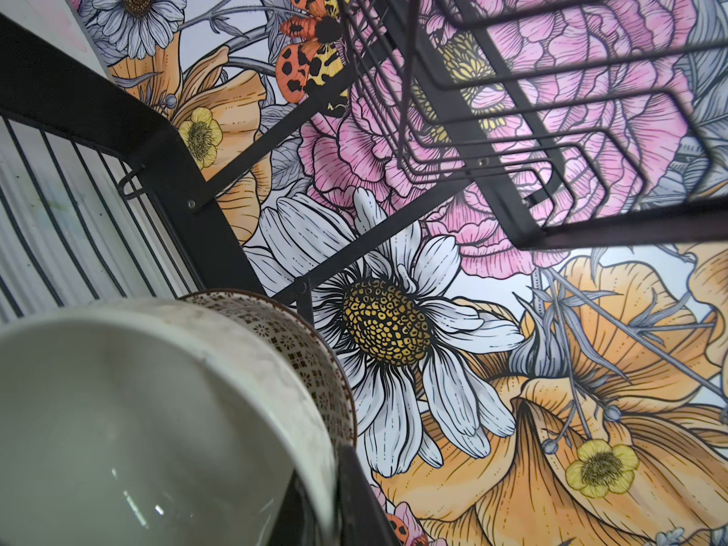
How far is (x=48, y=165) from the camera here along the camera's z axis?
164mm

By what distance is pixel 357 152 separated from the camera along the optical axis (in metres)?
0.330

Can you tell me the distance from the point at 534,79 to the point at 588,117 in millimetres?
58

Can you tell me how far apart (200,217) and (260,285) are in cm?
6.9

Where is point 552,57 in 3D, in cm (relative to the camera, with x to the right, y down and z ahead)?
(16.9, -18.4, 31.4)

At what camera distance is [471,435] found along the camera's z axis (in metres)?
0.338

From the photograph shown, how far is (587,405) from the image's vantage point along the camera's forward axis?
32.8cm

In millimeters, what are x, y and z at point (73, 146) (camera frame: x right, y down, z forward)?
(-190, -78, 182)

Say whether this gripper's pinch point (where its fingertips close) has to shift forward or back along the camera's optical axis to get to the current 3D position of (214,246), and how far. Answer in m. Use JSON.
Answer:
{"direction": "forward", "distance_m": 0.136}

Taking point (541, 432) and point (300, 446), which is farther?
point (541, 432)

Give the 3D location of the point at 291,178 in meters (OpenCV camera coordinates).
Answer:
(-0.082, -0.097, 0.336)

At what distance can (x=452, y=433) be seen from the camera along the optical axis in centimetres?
33.9

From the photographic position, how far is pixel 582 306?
32.3cm

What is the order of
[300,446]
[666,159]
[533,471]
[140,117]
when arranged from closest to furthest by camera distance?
[300,446] → [140,117] → [666,159] → [533,471]

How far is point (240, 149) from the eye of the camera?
13.33 inches

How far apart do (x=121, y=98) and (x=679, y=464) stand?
55.6 cm

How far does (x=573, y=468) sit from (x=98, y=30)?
2.304 feet

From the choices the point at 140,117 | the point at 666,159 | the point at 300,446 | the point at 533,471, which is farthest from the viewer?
the point at 533,471

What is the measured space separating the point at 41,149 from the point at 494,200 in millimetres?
276

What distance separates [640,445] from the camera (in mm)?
327

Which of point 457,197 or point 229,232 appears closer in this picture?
point 229,232

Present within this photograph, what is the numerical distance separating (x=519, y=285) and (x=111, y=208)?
35.7 centimetres

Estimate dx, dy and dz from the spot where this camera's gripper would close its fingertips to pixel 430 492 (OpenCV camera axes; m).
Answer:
(0.086, 0.177, 0.255)

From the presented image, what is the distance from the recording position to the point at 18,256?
132mm

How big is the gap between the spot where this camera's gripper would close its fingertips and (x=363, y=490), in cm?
2.3

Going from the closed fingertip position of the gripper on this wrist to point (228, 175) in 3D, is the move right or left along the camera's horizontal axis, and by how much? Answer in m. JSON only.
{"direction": "left", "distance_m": 0.089}

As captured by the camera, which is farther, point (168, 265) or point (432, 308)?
point (432, 308)
